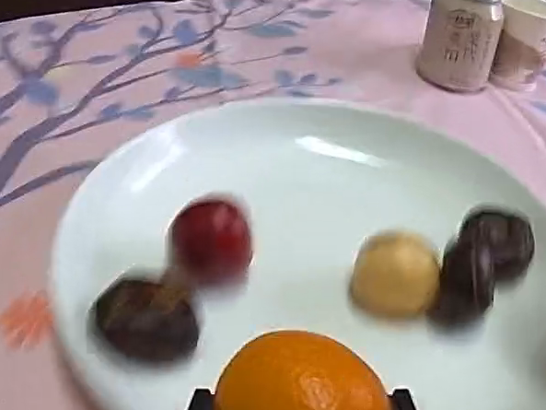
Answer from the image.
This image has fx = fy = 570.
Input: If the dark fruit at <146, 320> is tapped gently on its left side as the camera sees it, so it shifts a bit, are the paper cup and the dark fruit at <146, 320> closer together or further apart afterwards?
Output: closer together
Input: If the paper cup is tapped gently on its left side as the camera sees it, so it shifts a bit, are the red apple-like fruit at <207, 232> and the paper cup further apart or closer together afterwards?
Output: further apart
